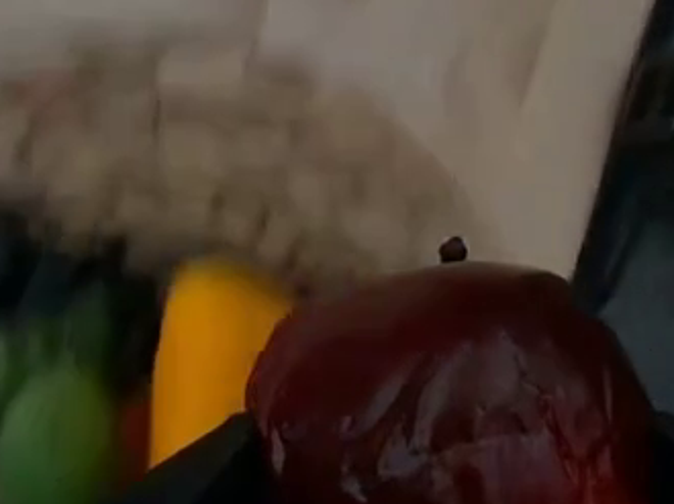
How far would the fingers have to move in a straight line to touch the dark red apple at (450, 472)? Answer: ~24 mm
